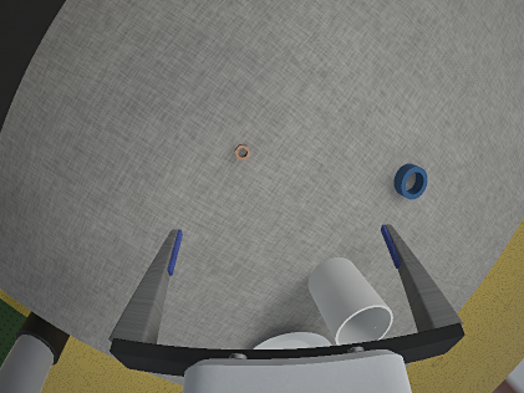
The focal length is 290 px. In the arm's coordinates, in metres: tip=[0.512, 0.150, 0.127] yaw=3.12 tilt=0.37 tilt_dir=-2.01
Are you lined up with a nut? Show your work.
Nut: at (242, 157)
Where the gripper would land: (242, 151)
Gap right in the picture ≈ -0.001 m
Gap up in the picture ≈ -0.005 m
Picture right, in the arm's axes = (cos(yaw), sin(yaw)) = (cos(3.12), sin(3.12)) = (-1.000, 0.022)
Picture up, in the arm's axes = (-sin(yaw), cos(yaw)) = (-0.022, -1.000)
Move = gap right × picture right + gap up × picture up = -0.001 × (-1.000, 0.022) + (-0.005) × (-0.022, -1.000) = (0.001, 0.005) m
New position = tip + move = (0.512, 0.150) + (0.001, 0.005) = (0.513, 0.155) m
Distance to move = √(0.001² + 0.005²) = 0.005 m
Lined up (within 0.02 m)? 0.005 < 0.02, so yes
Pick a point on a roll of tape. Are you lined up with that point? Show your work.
Roll of tape: at (417, 184)
Where the gripper would land: (242, 151)
Gap right in the picture ≈ 0.244 m
Gap up in the picture ≈ -0.055 m
Picture right, in the arm's axes = (cos(yaw), sin(yaw)) = (cos(3.12), sin(3.12)) = (-1.000, 0.022)
Picture up, in the arm's axes = (-sin(yaw), cos(yaw)) = (-0.022, -1.000)
Move = gap right × picture right + gap up × picture up = 0.244 × (-1.000, 0.022) + (-0.055) × (-0.022, -1.000) = (-0.243, 0.060) m
New position = tip + move = (0.512, 0.150) + (-0.243, 0.060) = (0.269, 0.210) m
Distance to move = √((-0.243)² + 0.060²) = 0.250 m
Lined up (within 0.02 m)? 0.250 ≥ 0.02, so no
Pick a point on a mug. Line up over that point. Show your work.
Mug: at (347, 299)
Where the gripper would land: (242, 151)
Gap right in the picture ≈ 0.106 m
Gap up in the picture ≈ -0.160 m
Picture right, in the arm's axes = (cos(yaw), sin(yaw)) = (cos(3.12), sin(3.12)) = (-1.000, 0.022)
Picture up, in the arm's axes = (-sin(yaw), cos(yaw)) = (-0.022, -1.000)
Move = gap right × picture right + gap up × picture up = 0.106 × (-1.000, 0.022) + (-0.160) × (-0.022, -1.000) = (-0.102, 0.162) m
New position = tip + move = (0.512, 0.150) + (-0.102, 0.162) = (0.410, 0.312) m
Distance to move = √((-0.102)² + 0.162²) = 0.191 m
Lined up before moving (within 0.02 m)? 0.191 ≥ 0.02, so no
